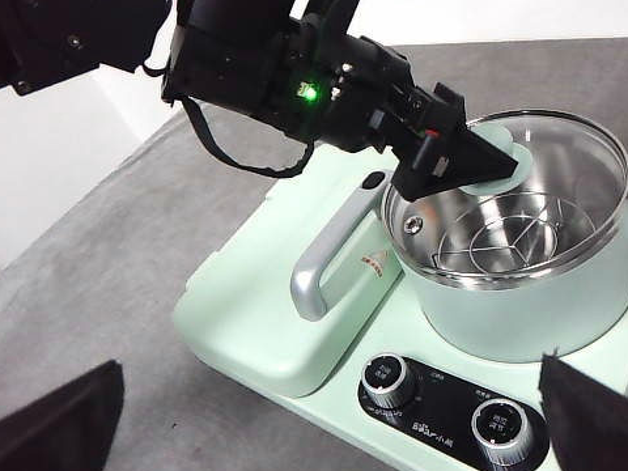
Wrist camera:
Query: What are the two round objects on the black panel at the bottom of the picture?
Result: Control knobs
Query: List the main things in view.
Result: Robot gripper, pot, wire rack, cooker with knobs, silver handle, grey surface
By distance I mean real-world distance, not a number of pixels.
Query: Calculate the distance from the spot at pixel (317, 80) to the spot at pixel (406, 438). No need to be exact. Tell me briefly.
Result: Looks like 235 millimeters.
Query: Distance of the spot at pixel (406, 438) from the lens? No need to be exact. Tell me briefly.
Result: 385 millimeters, roughly.
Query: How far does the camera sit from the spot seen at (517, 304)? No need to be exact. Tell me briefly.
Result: That's 345 millimeters.
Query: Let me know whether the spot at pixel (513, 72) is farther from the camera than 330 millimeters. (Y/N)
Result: Y
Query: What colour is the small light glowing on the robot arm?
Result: The small glowing light is green.
